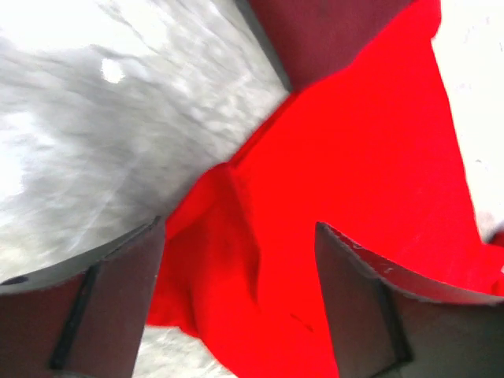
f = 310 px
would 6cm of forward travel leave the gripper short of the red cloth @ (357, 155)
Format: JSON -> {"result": true}
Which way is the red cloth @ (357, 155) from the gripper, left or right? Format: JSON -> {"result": "right"}
